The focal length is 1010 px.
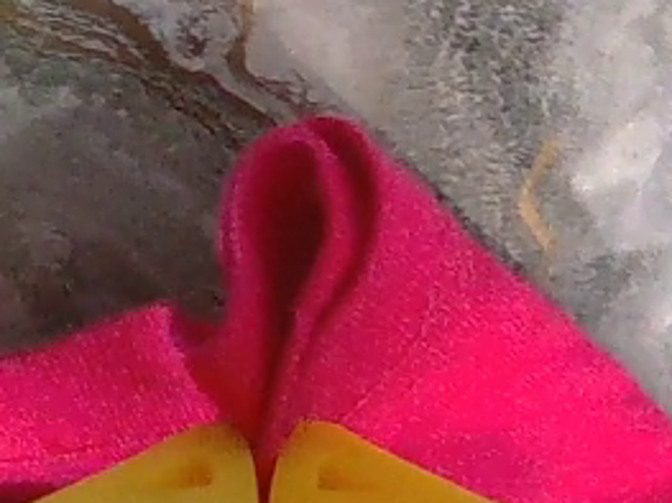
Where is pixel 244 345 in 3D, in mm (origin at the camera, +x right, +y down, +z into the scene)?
(-11, 11, 123)

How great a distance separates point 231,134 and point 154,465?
0.048 metres

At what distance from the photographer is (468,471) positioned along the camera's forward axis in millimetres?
152

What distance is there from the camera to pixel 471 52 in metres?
0.127

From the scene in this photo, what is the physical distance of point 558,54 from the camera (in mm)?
132

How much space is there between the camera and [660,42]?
137 mm

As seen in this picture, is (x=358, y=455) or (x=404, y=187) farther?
(x=404, y=187)

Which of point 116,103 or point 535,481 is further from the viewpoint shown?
point 535,481

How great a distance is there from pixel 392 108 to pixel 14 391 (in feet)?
0.190

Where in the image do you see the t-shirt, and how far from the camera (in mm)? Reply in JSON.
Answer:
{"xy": [300, 223], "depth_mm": 125}

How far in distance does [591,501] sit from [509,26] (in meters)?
0.083

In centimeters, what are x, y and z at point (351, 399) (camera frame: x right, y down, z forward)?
(0.2, 1.8, 13.1)

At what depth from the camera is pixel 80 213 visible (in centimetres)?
11.8

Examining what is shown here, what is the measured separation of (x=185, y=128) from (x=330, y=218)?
0.82 inches

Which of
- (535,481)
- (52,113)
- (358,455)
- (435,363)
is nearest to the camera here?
(358,455)

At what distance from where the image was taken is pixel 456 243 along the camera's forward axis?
0.136m

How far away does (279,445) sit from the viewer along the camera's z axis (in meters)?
0.088

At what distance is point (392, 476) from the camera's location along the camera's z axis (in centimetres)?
8.3
